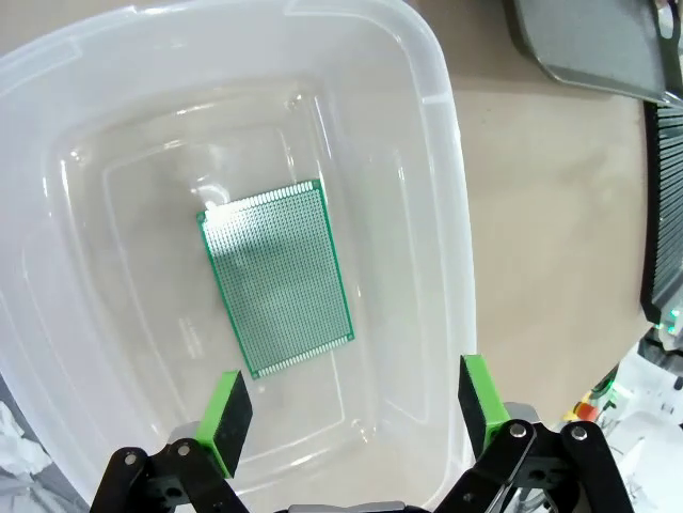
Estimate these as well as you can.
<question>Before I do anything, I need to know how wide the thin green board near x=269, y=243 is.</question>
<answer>8.1 centimetres.</answer>
